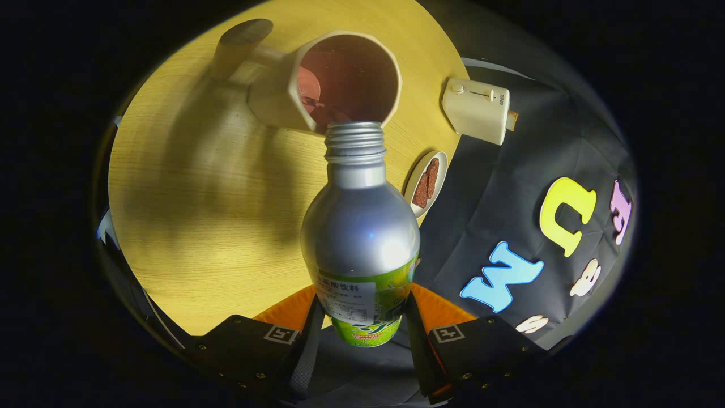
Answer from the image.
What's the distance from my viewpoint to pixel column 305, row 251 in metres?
Around 0.087 meters
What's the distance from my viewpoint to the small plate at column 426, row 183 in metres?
Around 0.465 meters
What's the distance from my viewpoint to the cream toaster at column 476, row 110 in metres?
Around 0.319 meters
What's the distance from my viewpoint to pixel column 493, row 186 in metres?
Around 0.575 meters
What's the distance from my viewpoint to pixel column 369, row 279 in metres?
Around 0.079 meters
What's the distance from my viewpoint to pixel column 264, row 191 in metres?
Around 0.208 meters
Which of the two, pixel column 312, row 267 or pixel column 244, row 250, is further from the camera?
Pixel column 244, row 250
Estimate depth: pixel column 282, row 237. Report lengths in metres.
Around 0.256 meters
